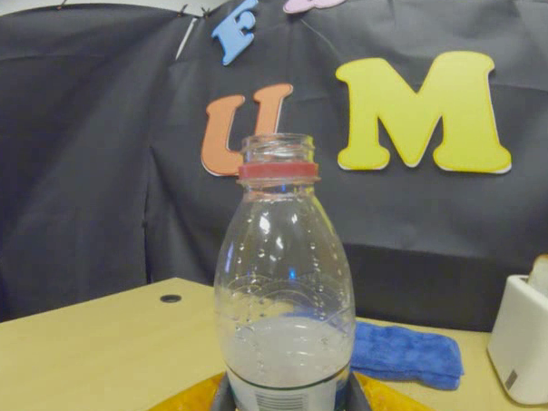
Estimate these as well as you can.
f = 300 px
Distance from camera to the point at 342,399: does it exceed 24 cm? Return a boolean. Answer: false
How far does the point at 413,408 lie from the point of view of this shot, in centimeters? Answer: 7.9 cm
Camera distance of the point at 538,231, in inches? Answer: 13.5 in
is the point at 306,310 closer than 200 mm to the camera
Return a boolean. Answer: true
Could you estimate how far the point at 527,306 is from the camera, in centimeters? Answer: 25.5 cm
